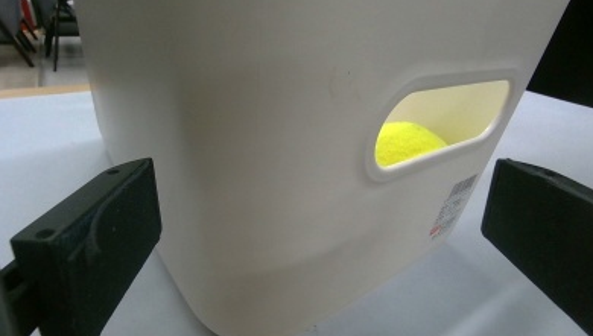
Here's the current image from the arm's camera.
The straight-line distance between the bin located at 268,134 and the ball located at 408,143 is 14.2 centimeters.
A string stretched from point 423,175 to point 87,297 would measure 13.0 centimeters.
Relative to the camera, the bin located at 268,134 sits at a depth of 9.1 centimeters.
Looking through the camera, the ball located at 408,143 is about 20.9 centimeters away.
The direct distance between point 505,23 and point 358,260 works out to 11.3 centimeters.
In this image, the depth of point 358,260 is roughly 15.5 centimeters.
